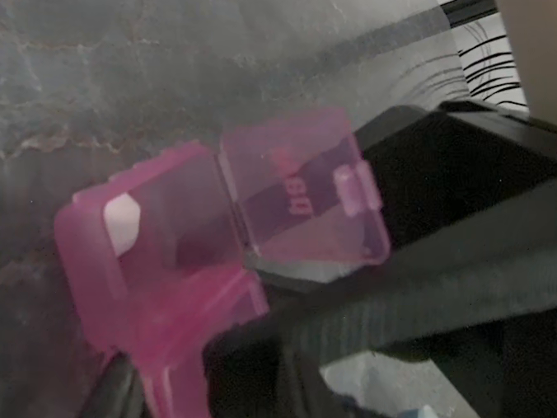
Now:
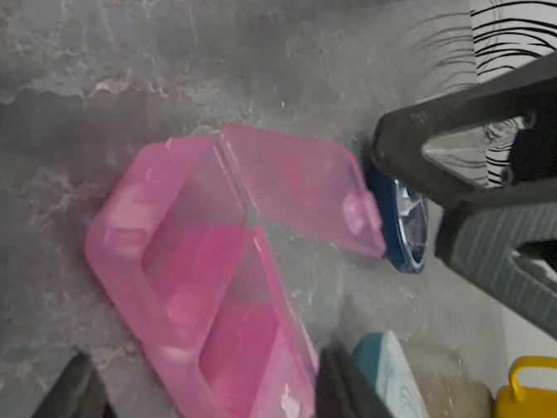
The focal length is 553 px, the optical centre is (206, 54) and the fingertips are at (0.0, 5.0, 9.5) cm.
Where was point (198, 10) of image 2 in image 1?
[149, 54]
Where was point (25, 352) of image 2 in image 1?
out of view
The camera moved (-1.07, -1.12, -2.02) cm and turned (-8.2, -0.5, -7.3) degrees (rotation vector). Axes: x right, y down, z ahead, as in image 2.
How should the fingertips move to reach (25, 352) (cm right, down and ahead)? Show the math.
Match in image 1: out of view, so can't triangulate
Depth ≈ 10.8 cm
Right of the camera ≈ -3.5 cm
Down from the camera ≈ 5.4 cm
From the fingertips = (right, down, depth) - fingertips = (-3.5, 5.4, 10.8) - (0.0, 5.0, 9.5) = (-3.5, 0.4, 1.3) cm
Between the fingers? maybe
